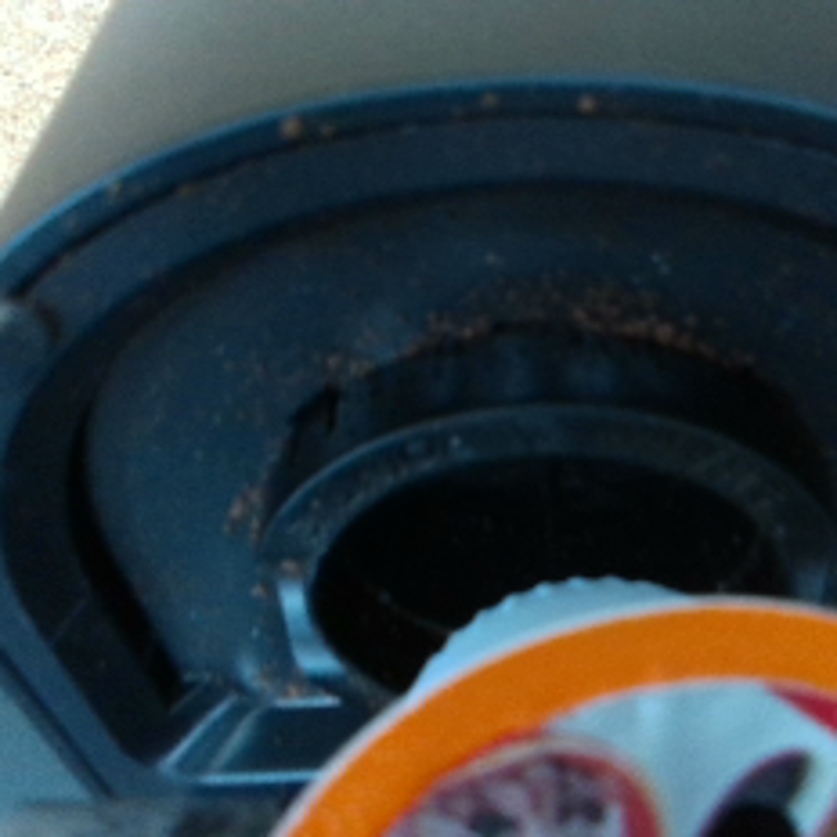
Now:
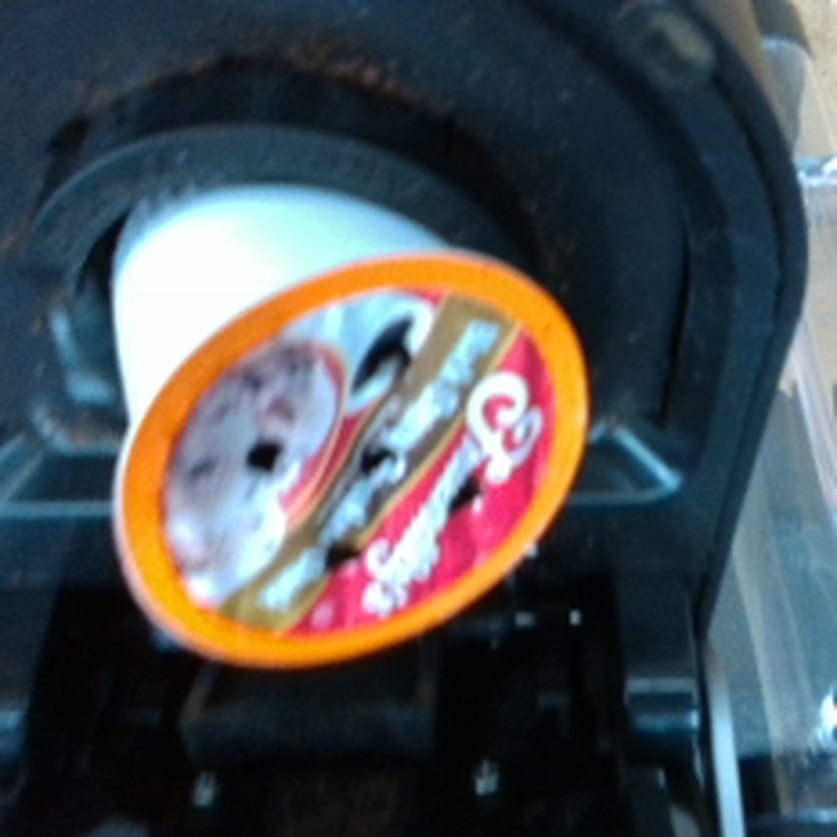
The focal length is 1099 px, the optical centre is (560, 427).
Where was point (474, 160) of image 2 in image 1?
[775, 414]
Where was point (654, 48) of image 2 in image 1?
out of view
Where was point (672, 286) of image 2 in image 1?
out of view
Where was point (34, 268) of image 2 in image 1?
[272, 551]
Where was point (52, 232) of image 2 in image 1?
[298, 519]
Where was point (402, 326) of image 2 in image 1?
moved
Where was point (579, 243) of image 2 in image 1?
out of view
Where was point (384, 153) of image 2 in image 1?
[684, 423]
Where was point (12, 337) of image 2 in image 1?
[230, 600]
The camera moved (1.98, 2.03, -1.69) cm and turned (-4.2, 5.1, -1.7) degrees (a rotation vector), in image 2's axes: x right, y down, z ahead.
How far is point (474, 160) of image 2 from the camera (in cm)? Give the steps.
In image 1: (775, 414)
Lens distortion: small
Without the rotation = (775, 414) rotated by (4.2, -5.1, 1.7) degrees = (677, 339)
Disparity in x = 677 - 474 = 203 px
Pixels from centre = 677 - 560 = 117 px
Depth = (focal length · move right - pixels from centre · move ahead) / disparity = (1099 · 1.98 - 117 · (-1.69)) / 203 = (2176.02 - (-197.73)) / 203 = 2373.75 / 203 = 11.7 cm
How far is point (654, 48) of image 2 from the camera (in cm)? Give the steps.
In image 1: out of view, so can't triangulate
Depth ≈ 9.9 cm
